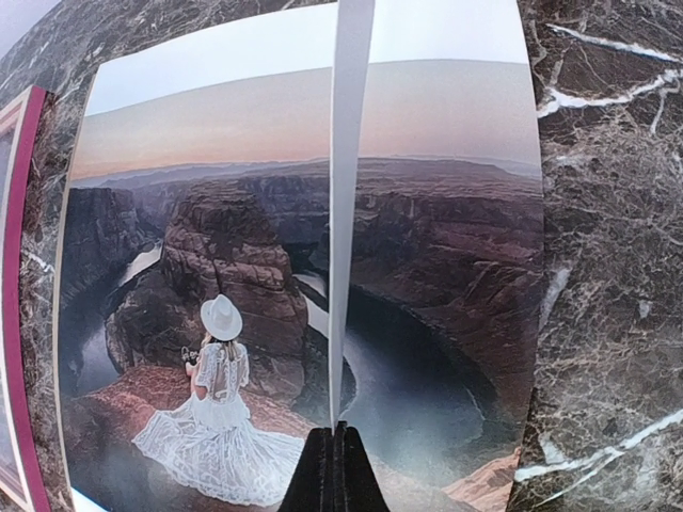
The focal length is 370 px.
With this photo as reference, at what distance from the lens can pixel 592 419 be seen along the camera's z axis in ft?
0.398

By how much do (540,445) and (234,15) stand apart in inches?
11.66

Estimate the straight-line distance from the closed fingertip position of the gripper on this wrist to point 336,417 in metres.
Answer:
0.058

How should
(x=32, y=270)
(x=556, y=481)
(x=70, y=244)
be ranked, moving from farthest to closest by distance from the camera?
(x=32, y=270) → (x=70, y=244) → (x=556, y=481)

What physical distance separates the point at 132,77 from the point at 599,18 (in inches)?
11.78

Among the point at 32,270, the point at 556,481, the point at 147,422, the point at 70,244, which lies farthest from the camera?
the point at 32,270

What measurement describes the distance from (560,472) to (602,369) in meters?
0.050

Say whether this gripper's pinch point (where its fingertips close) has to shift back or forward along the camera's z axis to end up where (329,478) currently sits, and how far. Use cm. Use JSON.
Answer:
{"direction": "back", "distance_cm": 2.1}

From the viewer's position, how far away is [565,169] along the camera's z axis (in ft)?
0.446

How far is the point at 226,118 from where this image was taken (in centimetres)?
18.6

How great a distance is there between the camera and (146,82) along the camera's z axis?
20.9cm

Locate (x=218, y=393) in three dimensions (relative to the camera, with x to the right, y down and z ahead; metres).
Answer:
(-0.058, 0.069, 0.171)

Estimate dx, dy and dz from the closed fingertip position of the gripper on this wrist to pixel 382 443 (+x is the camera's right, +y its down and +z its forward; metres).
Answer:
(0.022, 0.030, 0.052)

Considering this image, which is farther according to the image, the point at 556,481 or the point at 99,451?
the point at 99,451

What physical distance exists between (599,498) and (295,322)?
0.172m

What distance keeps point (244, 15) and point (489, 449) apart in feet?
0.905

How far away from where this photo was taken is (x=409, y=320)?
0.486ft

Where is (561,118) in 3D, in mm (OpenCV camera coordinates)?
(106, -63, 138)

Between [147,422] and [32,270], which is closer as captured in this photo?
[147,422]

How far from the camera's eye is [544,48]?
142mm

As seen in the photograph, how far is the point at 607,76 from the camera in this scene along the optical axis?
13.1 centimetres

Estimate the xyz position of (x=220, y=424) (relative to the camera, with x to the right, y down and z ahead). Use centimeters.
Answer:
(-5.7, 8.6, 16.9)

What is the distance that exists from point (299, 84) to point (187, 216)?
0.092 m

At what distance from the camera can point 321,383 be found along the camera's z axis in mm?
156

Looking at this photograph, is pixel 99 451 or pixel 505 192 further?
pixel 99 451

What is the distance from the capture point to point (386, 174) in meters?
0.157

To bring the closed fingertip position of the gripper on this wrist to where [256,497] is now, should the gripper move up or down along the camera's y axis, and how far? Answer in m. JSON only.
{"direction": "down", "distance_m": 0.073}
